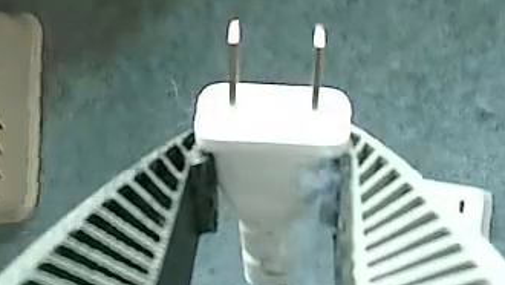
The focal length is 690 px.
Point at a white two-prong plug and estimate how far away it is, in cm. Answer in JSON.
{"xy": [268, 132], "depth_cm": 12.2}
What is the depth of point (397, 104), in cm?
34.4
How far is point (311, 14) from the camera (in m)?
0.379
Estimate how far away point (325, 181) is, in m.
0.125
